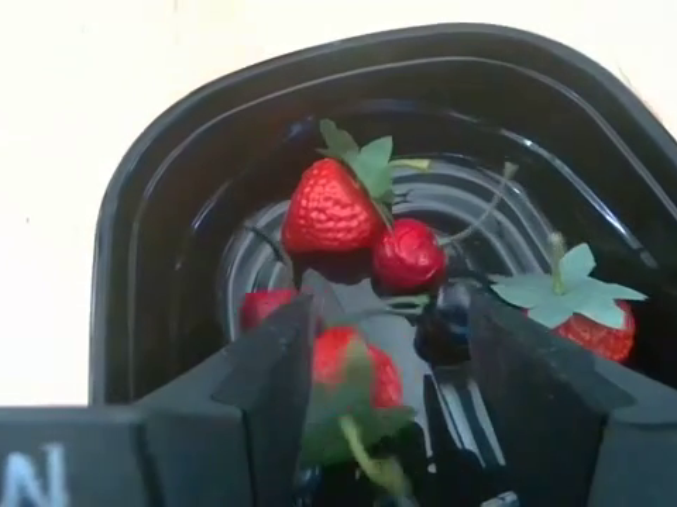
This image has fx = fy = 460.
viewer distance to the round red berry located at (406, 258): 6 inches.
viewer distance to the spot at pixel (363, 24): 8 inches.
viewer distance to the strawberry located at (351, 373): 5 inches.
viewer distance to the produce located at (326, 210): 6 inches.
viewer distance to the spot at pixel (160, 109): 8 inches.
